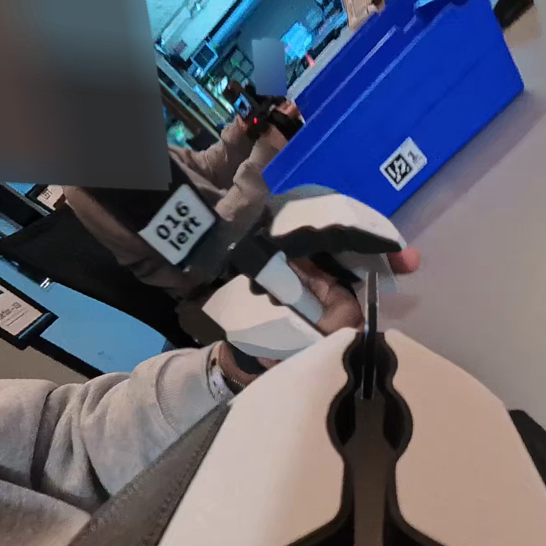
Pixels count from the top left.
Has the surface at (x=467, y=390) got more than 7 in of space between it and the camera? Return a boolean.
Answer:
False
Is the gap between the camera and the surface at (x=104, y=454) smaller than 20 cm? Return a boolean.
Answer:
False
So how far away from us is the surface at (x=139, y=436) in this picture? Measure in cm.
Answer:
Approximately 39.0 cm
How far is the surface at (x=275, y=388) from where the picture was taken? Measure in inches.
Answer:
Approximately 3.9 in
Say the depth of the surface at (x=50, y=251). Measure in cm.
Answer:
Approximately 123.3 cm
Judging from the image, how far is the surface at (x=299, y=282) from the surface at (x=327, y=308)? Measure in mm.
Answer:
Approximately 23 mm
